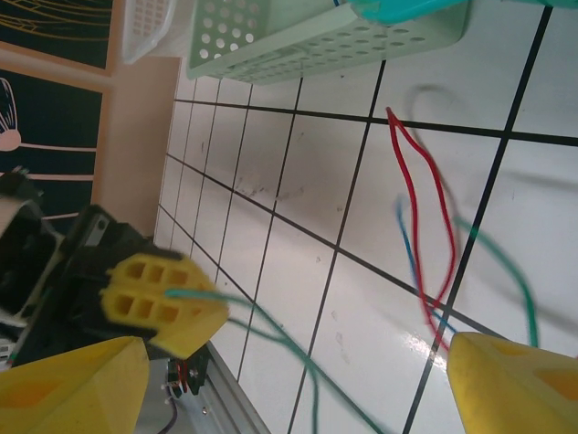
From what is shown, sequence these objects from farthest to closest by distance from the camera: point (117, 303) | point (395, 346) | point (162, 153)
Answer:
point (162, 153) > point (395, 346) > point (117, 303)

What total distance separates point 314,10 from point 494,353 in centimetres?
32.7

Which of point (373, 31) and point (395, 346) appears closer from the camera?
point (373, 31)

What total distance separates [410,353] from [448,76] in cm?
17.0

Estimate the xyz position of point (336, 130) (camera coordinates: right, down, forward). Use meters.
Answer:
(0.038, -0.070, 0.293)

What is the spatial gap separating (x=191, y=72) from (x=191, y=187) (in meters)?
0.24

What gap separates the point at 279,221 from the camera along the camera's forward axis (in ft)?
1.16

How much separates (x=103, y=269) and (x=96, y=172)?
59.5cm

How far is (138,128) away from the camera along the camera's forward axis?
72.1cm

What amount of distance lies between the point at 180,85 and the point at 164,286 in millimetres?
535

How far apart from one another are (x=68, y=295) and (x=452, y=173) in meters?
0.22

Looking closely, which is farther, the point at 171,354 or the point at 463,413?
the point at 171,354

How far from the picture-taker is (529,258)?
0.17 metres

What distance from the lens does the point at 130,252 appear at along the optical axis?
201 mm

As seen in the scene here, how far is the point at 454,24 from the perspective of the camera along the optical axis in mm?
198

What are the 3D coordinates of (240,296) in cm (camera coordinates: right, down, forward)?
(-5.5, 9.0, 41.0)

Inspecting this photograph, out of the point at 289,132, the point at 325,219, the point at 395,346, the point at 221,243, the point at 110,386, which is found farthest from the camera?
the point at 221,243

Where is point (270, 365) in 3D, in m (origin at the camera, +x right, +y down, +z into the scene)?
(-0.018, 0.144, 0.350)

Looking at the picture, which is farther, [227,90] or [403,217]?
[227,90]

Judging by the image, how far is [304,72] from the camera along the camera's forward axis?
1.026 feet

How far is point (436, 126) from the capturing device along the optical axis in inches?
8.58

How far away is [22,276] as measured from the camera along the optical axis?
0.563 feet

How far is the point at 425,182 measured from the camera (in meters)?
0.22
